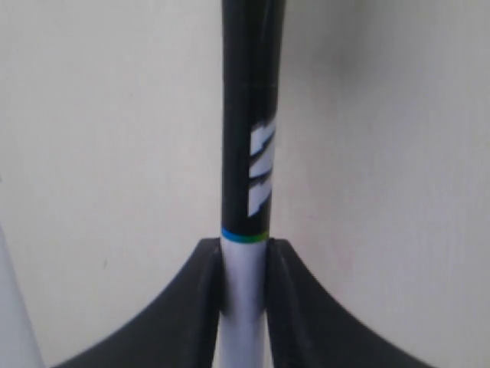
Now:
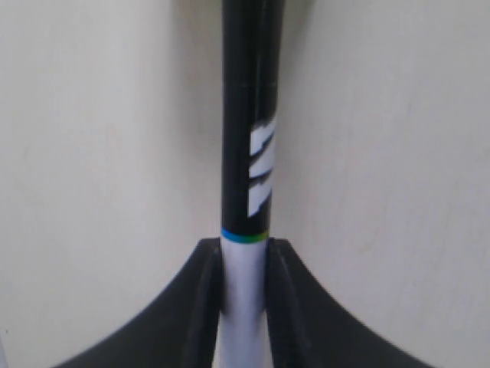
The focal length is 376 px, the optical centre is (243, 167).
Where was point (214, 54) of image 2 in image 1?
out of view
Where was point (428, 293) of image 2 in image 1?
out of view
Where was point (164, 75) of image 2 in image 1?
out of view
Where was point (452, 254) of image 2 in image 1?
out of view
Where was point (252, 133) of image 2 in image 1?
moved
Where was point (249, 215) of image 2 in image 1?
moved
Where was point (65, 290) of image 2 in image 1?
[71, 55]
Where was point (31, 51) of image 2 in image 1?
out of view
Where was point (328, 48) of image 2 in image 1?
out of view
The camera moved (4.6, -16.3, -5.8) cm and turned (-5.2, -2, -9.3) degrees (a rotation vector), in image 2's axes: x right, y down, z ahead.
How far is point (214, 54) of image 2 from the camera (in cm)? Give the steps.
Same point in image 1: out of view, so can't triangulate
Depth ≈ 14.8 cm
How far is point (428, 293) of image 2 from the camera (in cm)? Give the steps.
Same point in image 1: out of view, so can't triangulate
Depth ≈ 13.5 cm
